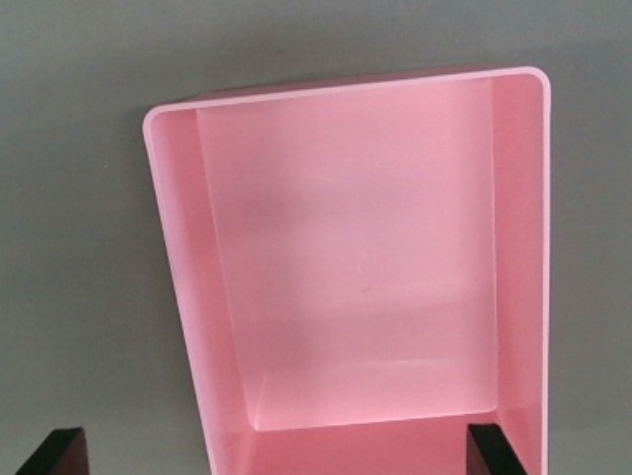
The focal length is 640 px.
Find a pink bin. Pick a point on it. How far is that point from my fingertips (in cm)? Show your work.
Where the fingertips would meet: pixel (277, 436), depth ~ 16.4 cm
Pink bin: pixel (364, 283), depth ~ 51.9 cm
Ahead = object depth - fingertip depth = 51.9 - 16.4 = 35.5 cm
Right of the fingertips ~ 4.7 cm
Down from the fingertips ~ 0.6 cm
Total distance = sqrt(ahead**2 + right**2 + down**2) = sqrt(35.5**2 + 4.7**2 + 0.6**2) = 35.8 cm
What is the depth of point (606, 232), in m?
0.500
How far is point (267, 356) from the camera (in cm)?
54.3
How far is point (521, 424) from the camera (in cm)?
49.3
